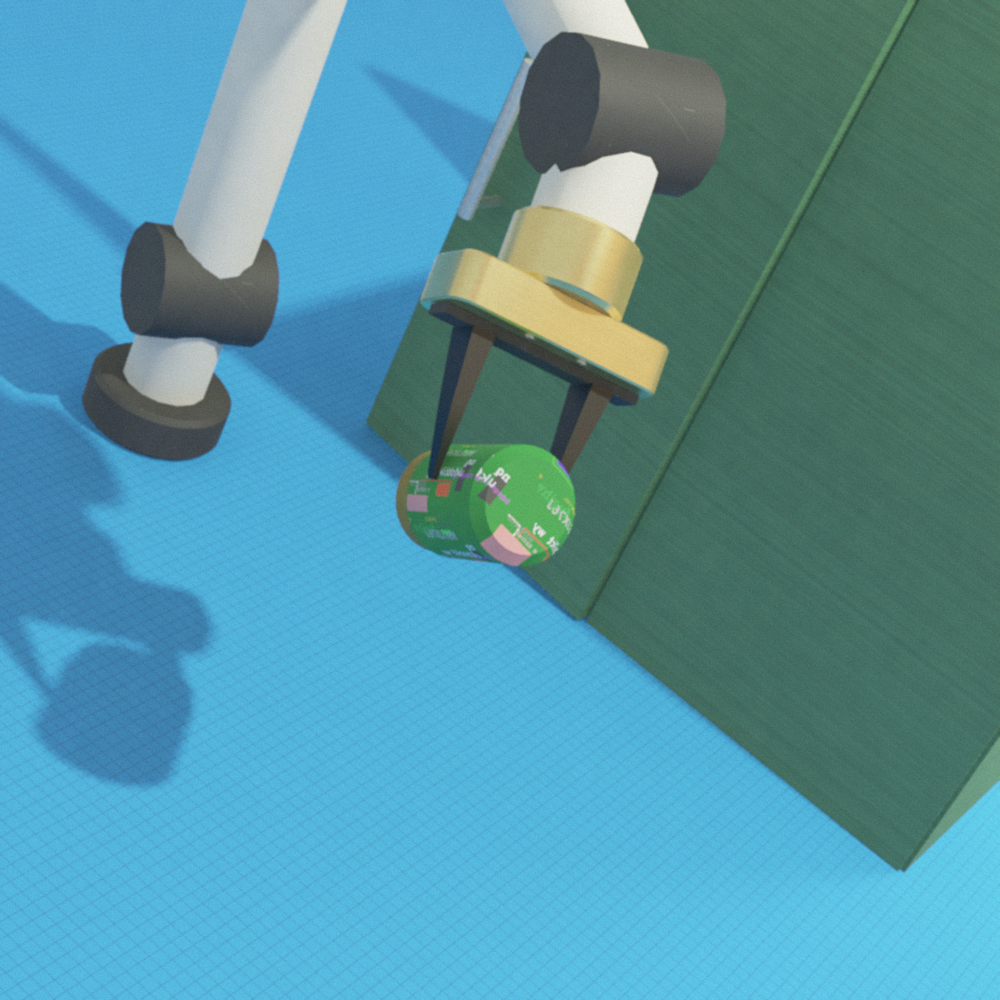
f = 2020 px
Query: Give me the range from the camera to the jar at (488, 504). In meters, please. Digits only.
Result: 1.01
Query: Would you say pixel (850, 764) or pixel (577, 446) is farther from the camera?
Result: pixel (850, 764)
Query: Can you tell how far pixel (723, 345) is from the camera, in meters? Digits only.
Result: 1.33
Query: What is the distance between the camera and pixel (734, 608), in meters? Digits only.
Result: 1.38
